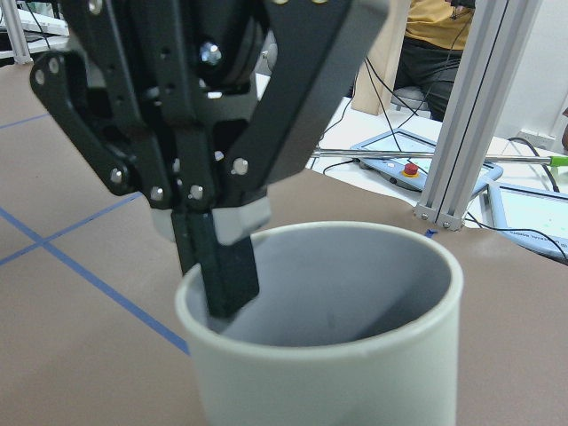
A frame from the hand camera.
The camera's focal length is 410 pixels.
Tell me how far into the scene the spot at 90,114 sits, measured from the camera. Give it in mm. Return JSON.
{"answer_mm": 133}
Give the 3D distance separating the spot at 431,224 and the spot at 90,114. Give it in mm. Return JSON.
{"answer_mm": 552}
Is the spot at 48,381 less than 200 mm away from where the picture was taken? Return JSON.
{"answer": false}
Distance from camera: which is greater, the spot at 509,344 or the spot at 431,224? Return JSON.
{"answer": "spot at 431,224"}
